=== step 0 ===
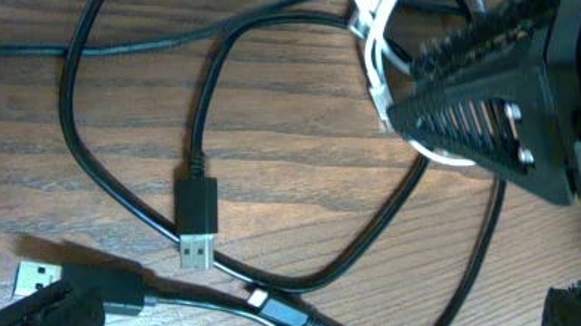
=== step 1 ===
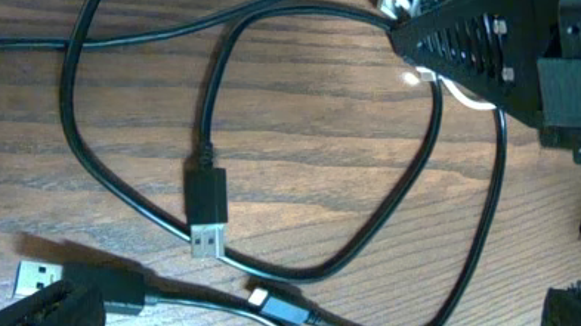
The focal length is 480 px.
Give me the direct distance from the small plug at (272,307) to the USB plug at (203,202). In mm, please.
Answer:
~54 millimeters.
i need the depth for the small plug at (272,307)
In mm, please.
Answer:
~203 millimeters.
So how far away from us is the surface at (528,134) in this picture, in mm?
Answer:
~279 millimeters.
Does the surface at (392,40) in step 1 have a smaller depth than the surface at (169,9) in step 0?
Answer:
No.
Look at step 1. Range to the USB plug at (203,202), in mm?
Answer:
~188 millimeters.
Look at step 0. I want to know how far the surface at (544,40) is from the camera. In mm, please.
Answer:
~144 millimeters.
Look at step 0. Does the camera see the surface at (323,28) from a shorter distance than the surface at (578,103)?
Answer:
No.
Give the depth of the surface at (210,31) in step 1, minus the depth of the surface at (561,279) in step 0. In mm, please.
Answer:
-94 millimeters.
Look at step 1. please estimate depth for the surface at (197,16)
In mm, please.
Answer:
~194 millimeters.
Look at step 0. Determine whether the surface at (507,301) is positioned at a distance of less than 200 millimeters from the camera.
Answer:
No.
